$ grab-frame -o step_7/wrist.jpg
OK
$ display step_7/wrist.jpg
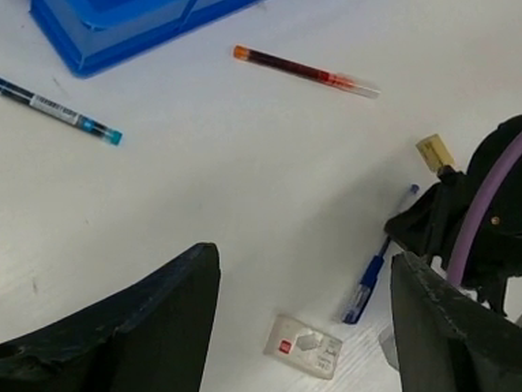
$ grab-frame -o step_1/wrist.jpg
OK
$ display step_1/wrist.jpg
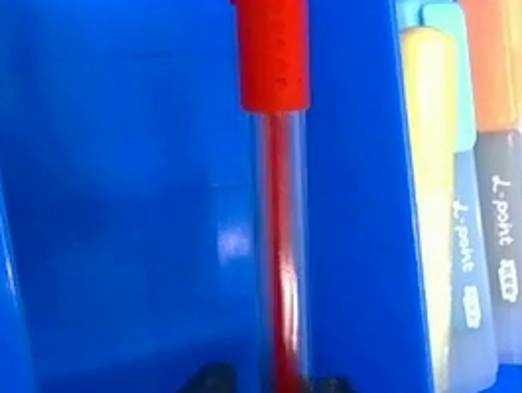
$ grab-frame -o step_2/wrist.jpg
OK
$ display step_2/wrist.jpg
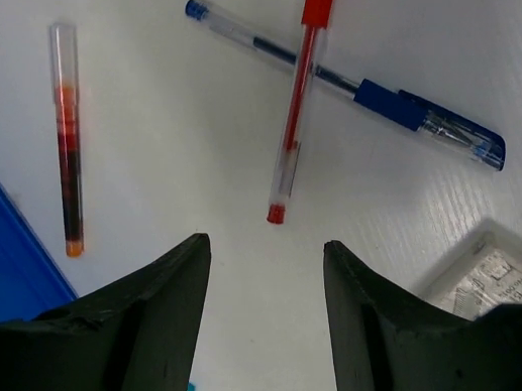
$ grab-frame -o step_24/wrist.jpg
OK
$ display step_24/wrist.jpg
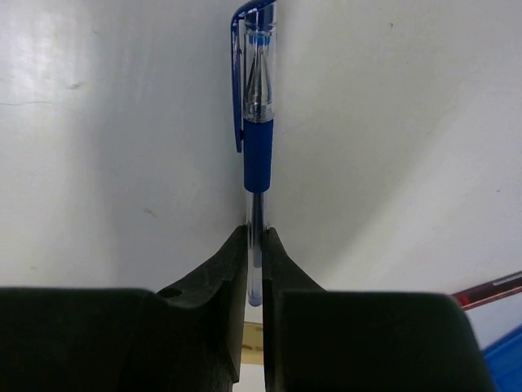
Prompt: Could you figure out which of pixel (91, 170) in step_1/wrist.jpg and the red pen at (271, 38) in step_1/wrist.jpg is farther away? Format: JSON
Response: {"estimate": "pixel (91, 170) in step_1/wrist.jpg"}

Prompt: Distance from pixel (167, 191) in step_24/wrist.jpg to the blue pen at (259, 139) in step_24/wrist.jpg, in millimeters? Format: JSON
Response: {"estimate_mm": 50}

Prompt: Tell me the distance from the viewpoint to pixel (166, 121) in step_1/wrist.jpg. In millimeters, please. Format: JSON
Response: {"estimate_mm": 201}

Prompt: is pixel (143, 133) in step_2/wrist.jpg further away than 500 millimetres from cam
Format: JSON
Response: {"estimate": false}

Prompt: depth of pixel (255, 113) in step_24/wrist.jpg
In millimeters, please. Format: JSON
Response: {"estimate_mm": 109}

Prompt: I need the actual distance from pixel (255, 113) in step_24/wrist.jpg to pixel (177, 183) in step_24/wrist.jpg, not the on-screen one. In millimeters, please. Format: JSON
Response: {"estimate_mm": 49}

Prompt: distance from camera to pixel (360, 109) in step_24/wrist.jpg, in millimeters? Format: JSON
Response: {"estimate_mm": 120}

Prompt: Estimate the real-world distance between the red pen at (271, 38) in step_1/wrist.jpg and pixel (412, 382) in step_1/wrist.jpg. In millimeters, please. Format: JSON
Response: {"estimate_mm": 92}

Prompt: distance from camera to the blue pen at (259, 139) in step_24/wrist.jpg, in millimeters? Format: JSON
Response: {"estimate_mm": 115}

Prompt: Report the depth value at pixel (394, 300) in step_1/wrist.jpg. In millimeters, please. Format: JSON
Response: {"estimate_mm": 175}

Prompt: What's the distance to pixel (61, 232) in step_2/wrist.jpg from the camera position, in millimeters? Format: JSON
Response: {"estimate_mm": 267}

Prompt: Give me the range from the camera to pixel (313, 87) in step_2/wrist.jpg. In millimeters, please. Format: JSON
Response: {"estimate_mm": 175}

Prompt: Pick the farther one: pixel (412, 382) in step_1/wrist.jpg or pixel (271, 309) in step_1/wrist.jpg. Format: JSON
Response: {"estimate": "pixel (412, 382) in step_1/wrist.jpg"}

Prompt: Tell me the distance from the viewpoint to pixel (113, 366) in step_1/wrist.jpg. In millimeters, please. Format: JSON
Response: {"estimate_mm": 192}

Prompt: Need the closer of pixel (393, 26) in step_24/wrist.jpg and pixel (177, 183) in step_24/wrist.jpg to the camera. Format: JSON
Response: {"estimate": "pixel (393, 26) in step_24/wrist.jpg"}

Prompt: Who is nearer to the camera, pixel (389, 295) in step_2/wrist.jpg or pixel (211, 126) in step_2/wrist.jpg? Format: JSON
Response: {"estimate": "pixel (389, 295) in step_2/wrist.jpg"}

